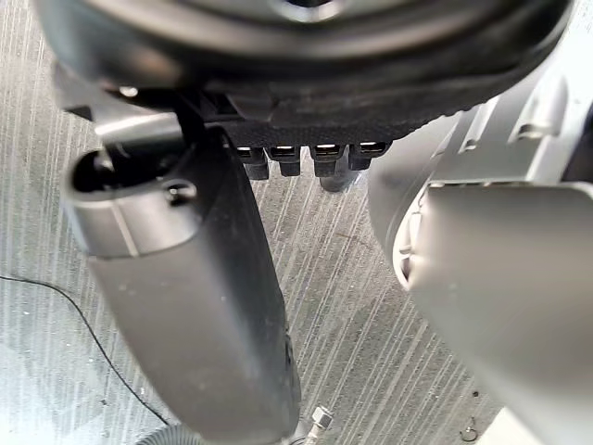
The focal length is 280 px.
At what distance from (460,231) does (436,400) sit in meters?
0.73

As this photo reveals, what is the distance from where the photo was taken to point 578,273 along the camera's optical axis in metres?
0.08

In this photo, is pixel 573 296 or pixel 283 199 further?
pixel 283 199

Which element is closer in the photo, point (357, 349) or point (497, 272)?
point (497, 272)

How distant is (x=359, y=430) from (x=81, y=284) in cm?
80.2

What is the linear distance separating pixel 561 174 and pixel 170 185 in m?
0.13

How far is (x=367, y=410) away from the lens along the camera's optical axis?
689 millimetres

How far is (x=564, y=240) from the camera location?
81mm

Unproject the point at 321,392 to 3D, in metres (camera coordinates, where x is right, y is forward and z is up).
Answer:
(0.050, 0.698, -0.417)

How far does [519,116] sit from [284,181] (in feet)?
1.67

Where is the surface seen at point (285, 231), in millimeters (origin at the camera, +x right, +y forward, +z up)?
(-35, 630, -13)

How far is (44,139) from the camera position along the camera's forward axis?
0.66m

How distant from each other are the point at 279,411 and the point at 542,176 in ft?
0.41

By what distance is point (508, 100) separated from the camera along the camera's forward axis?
0.12 m

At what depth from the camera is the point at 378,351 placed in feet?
2.15

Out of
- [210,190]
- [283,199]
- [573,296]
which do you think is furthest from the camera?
[283,199]

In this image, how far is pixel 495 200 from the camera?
0.10 meters

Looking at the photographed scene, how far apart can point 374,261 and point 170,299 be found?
0.60 m

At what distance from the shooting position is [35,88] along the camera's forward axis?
2.089 ft

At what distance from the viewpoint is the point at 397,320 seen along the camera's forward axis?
633mm

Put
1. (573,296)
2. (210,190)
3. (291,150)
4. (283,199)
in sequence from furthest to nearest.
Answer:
1. (283,199)
2. (291,150)
3. (573,296)
4. (210,190)

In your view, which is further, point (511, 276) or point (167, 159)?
point (511, 276)

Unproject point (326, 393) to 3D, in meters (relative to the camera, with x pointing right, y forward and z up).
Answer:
(0.063, 0.696, -0.418)
